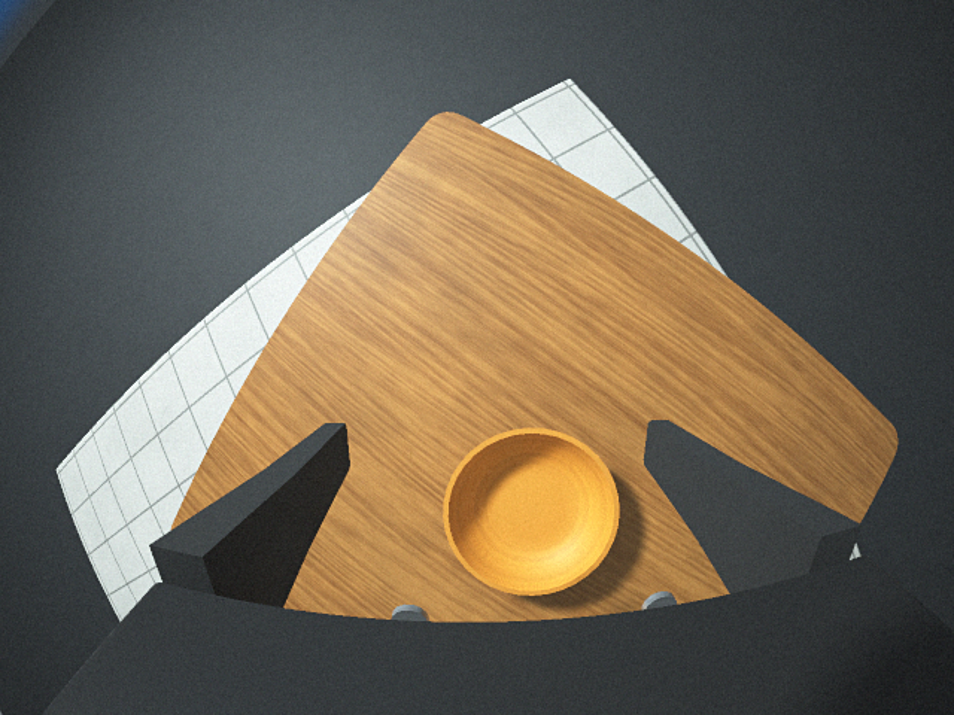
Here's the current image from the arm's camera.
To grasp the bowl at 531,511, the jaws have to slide right.
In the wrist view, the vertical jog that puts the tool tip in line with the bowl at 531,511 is 3 in down.
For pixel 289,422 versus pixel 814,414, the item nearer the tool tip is pixel 289,422.
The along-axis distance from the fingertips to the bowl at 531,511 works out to 4 in.
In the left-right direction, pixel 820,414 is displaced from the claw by 9 in right.
